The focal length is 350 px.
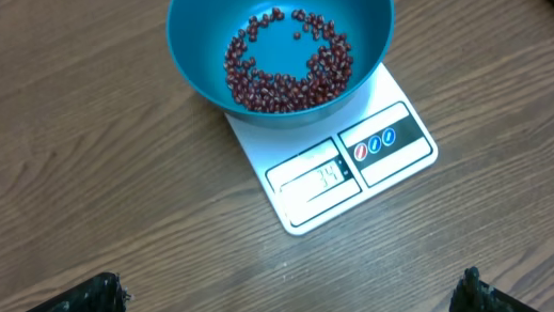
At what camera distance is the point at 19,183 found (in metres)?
0.35

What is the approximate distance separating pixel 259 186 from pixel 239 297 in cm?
9.8

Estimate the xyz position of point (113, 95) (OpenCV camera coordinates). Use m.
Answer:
(-0.171, -0.063, 0.373)

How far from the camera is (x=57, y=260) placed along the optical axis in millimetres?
321

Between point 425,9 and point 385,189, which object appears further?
point 425,9

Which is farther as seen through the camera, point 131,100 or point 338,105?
point 131,100

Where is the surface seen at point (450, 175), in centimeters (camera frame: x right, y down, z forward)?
(15.7, 1.8, 30.4)

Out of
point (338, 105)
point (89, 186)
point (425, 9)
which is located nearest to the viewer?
point (338, 105)

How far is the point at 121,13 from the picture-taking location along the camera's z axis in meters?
0.41

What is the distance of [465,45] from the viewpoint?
34.5 cm

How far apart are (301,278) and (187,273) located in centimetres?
10.0

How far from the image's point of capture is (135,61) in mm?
385

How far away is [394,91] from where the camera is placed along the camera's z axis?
0.31 metres

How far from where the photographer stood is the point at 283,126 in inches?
10.66

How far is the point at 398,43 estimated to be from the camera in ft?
1.17

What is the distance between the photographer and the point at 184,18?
10.95 inches

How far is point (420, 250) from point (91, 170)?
31.7 cm

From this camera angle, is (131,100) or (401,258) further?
(131,100)

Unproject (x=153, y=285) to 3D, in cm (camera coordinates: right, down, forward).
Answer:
(-10.8, 11.4, 30.3)

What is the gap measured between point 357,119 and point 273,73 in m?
0.09

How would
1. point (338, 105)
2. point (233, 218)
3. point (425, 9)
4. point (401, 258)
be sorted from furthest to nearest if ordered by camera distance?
point (425, 9) > point (233, 218) > point (401, 258) > point (338, 105)

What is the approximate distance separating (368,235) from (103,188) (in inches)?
9.99

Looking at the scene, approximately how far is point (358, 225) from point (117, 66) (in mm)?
302
